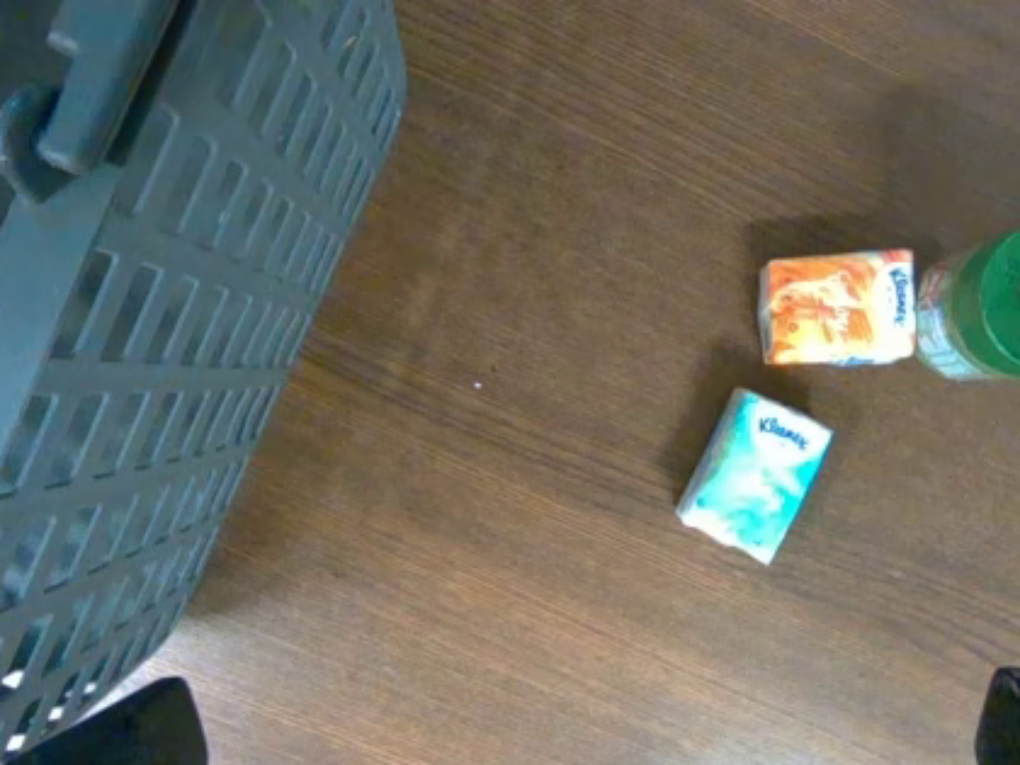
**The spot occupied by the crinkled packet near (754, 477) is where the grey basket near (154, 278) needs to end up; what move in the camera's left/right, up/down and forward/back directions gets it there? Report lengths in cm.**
20 centimeters right; 6 centimeters down; 18 centimeters forward

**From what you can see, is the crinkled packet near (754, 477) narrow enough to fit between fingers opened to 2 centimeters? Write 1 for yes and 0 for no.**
0

